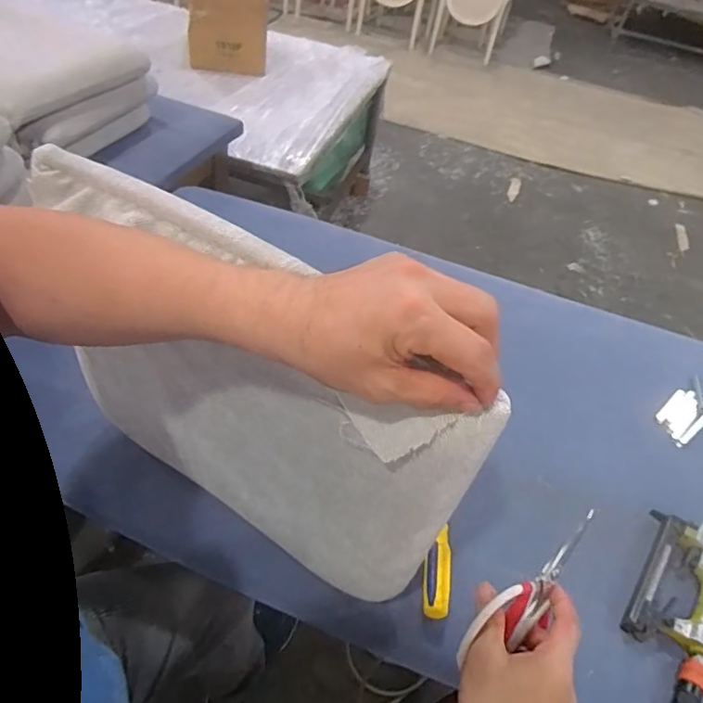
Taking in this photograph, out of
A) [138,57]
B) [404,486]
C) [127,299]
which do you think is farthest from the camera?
[138,57]

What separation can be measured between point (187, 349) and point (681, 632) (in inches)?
24.69

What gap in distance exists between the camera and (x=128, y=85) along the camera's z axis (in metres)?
1.081

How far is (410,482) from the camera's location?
0.392 metres

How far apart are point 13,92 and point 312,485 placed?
87.9 cm

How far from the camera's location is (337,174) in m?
2.617

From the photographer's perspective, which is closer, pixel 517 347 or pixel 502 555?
pixel 502 555

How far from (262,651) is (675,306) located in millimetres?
2348

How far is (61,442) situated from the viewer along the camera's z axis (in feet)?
2.225

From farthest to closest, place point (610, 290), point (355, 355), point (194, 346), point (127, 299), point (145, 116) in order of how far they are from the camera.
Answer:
1. point (610, 290)
2. point (145, 116)
3. point (194, 346)
4. point (127, 299)
5. point (355, 355)

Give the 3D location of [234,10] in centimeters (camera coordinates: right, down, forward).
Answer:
(-39.6, -114.9, 181.2)

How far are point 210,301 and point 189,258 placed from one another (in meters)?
0.039

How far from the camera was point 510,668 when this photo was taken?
427mm

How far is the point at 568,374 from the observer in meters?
0.916

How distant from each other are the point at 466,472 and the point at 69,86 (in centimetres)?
100.7

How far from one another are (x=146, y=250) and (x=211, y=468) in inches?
11.54

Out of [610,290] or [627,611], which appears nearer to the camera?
[627,611]

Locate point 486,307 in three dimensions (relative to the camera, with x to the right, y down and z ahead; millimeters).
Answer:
(79, -26, 313)

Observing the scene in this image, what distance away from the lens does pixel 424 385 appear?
31.9 cm

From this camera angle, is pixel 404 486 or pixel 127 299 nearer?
pixel 127 299

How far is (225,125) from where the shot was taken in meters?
1.345

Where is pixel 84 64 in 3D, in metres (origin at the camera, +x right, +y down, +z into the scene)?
(-0.500, -0.538, 1.008)

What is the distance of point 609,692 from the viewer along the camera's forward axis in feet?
1.904
